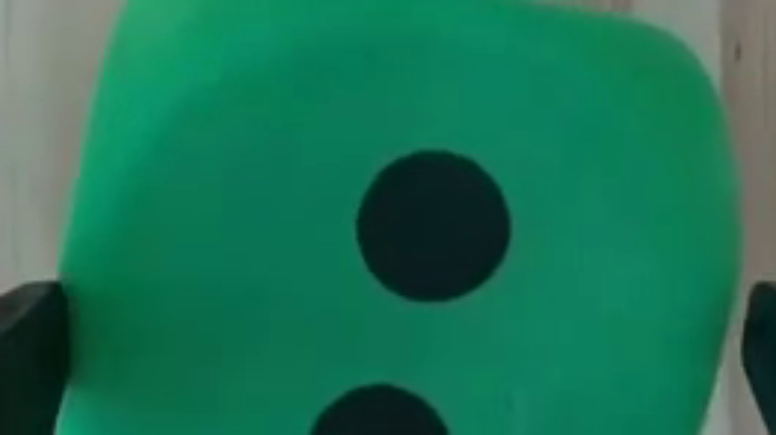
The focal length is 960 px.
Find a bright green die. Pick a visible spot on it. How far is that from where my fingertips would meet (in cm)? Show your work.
Where the fingertips would meet: at (413, 318), depth ≈ 11.0 cm
Bright green die: at (392, 306), depth ≈ 10.5 cm
Ahead = object depth − fingertip depth = 10.5 − 11.0 = -0.5 cm
Right of the fingertips ≈ -0.3 cm
Down from the fingertips ≈ -0.2 cm
Total distance = √(ahead² + right² + down²) = √((-0.5)² + (-0.3)² + (-0.2)²) = 0.6 cm
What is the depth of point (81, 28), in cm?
17.8
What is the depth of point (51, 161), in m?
0.181
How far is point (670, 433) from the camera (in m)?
0.109
